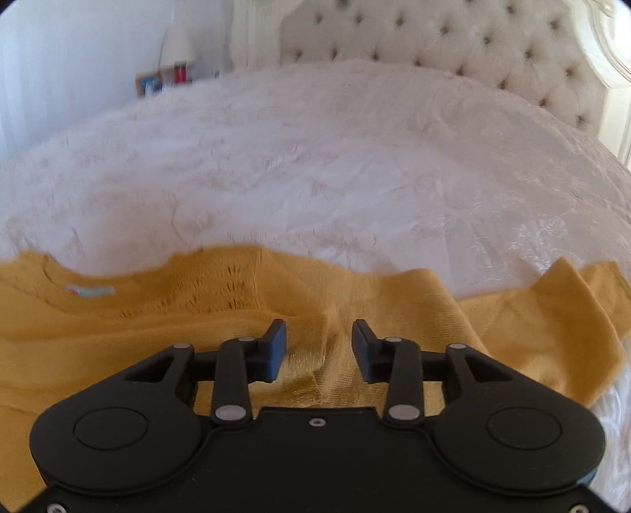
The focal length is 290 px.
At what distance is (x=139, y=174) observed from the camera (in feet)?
1.05

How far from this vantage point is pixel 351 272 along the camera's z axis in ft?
0.68

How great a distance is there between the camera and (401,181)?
327mm

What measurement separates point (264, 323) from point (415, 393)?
99 mm

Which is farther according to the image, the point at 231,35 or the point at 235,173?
the point at 231,35

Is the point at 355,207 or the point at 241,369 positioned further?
the point at 355,207

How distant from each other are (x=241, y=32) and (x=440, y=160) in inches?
44.53

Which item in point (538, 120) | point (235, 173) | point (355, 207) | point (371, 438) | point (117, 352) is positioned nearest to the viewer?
point (371, 438)

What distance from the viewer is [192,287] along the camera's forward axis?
0.18 meters

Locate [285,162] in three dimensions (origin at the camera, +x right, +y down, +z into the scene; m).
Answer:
(-0.042, -0.122, 0.352)

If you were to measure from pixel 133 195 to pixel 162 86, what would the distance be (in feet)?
4.27

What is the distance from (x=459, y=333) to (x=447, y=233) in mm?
130

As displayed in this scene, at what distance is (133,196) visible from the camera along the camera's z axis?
27.7 centimetres

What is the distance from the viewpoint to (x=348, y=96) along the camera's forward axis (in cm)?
61.7

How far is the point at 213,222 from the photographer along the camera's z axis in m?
0.25

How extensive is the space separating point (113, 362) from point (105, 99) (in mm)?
1514

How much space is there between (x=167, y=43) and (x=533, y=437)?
65.20 inches

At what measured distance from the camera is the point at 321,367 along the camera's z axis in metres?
0.15

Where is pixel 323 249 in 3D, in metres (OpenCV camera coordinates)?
(0.003, -0.009, 0.233)

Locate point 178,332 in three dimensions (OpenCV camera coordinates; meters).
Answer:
(-0.073, 0.037, 0.137)

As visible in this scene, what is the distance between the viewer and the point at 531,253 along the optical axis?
0.24 m

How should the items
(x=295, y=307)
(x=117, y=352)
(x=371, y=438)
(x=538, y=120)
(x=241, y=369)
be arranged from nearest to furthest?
(x=371, y=438), (x=241, y=369), (x=117, y=352), (x=295, y=307), (x=538, y=120)

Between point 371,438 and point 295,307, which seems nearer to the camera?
point 371,438
